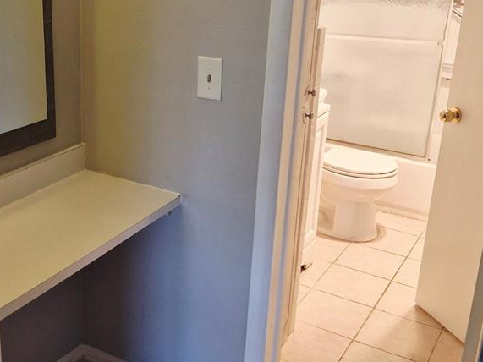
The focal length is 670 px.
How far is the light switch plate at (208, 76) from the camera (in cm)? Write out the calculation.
Edges: (210, 57), (208, 100)
True size ≈ 13.0 cm
Size in the image = sqrt((210 - 208)^2 + (100 - 57)^2) = 43 px
Distance = focal length * true size / size in the image = 670 * 13.0 / 43 = 202.6 cm
